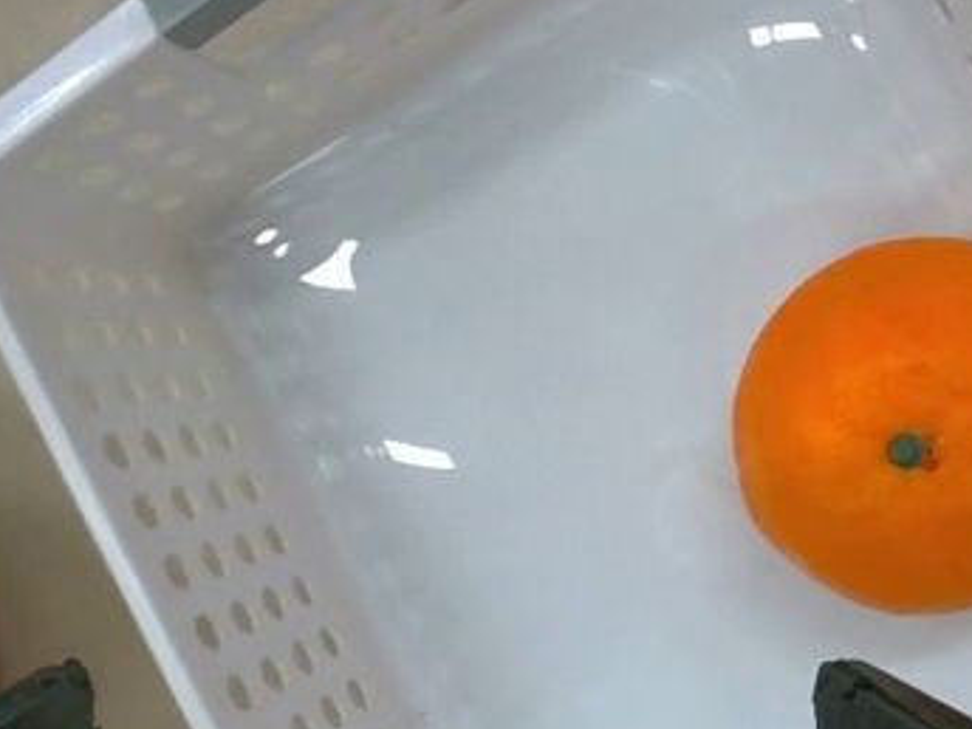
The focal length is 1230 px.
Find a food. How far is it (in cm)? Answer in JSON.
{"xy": [925, 416], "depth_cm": 22.0}
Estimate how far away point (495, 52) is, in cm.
30.5
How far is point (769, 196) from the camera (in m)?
0.291
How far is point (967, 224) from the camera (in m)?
0.280
